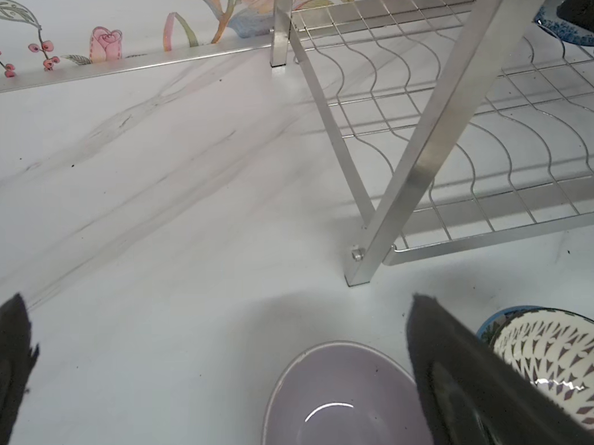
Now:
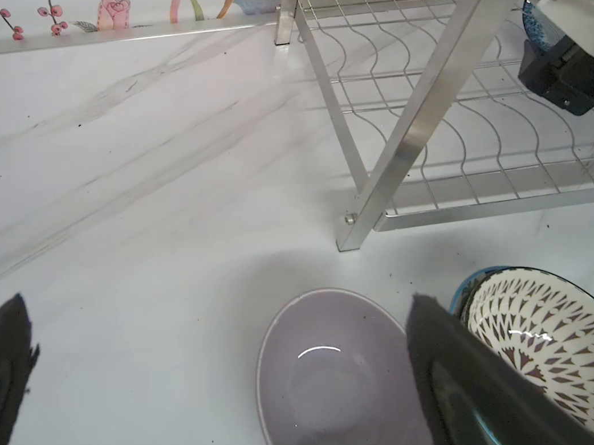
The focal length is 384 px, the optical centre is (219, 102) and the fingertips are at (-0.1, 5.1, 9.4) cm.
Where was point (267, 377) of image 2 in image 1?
[273, 439]
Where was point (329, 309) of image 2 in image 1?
[339, 363]
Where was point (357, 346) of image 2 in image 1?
[370, 402]
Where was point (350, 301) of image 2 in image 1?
[361, 355]
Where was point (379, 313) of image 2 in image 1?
[392, 367]
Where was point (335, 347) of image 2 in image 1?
[347, 403]
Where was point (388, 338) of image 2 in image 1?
[402, 390]
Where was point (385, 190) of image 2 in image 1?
[395, 221]
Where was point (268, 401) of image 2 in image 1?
out of view
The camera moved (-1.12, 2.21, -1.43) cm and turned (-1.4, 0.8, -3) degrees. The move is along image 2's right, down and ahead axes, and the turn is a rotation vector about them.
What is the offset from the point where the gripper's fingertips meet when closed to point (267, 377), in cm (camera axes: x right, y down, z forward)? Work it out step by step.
Same point in image 1: (273, 439)
Lens distortion: small
Without the rotation = (273, 439) rotated by (1.4, -0.8, 3) degrees = (249, 424)
Shift in y = 424 - 377 = 47 px
Pixels from centre = 424 - 102 = 322 px
Depth = (focal length * move down - pixels from centre * move ahead) / shift = (384 * 2.21 - 322 * (-1.43)) / 47 = (848.64 - (-460.46)) / 47 = 1309.1 / 47 = 27.9 cm
Right of the camera ~ 3.4 cm
Down from the camera ~ 18.8 cm
From the fingertips = (right, down, depth) - fingertips = (3.4, 18.8, 27.9) - (-0.1, 5.1, 9.4) = (3.5, 13.7, 18.5) cm
Between the fingers? no
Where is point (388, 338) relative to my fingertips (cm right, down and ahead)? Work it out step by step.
Same point in image 1: (402, 390)
Lens distortion: small
Without the rotation = (402, 390) rotated by (1.4, -0.8, 3) degrees = (378, 383)
Shift in y = 383 - 338 = 45 px
Pixels from centre = 383 - 102 = 281 px
Depth = (focal length * move down - pixels from centre * move ahead) / shift = (384 * 2.21 - 281 * (-1.43)) / 45 = (848.64 - (-401.83)) / 45 = 1250.47 / 45 = 27.8 cm
Right of the camera ~ 12.2 cm
Down from the camera ~ 16.0 cm
From the fingertips = (right, down, depth) - fingertips = (12.2, 16.0, 27.8) - (-0.1, 5.1, 9.4) = (12.3, 10.9, 18.4) cm
Between the fingers? no
